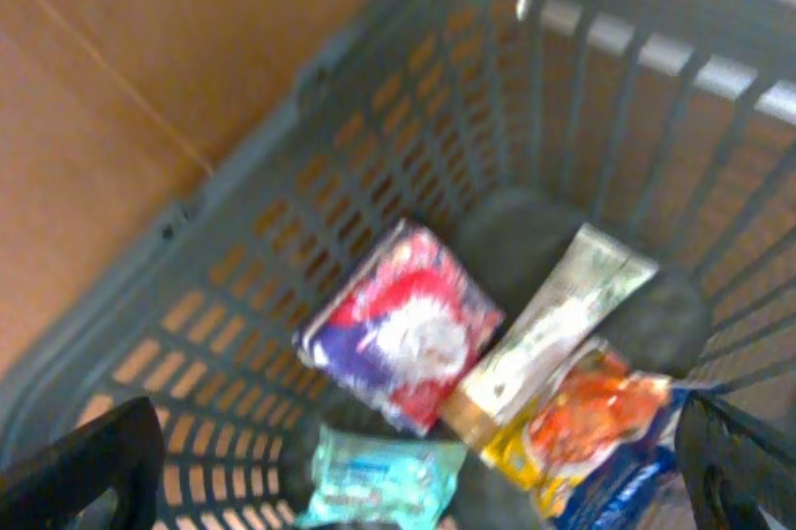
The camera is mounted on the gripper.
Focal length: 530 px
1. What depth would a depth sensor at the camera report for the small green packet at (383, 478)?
around 39.5 centimetres
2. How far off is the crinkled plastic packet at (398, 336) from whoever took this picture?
around 37.8 centimetres
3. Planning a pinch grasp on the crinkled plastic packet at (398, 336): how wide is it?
around 11.9 centimetres
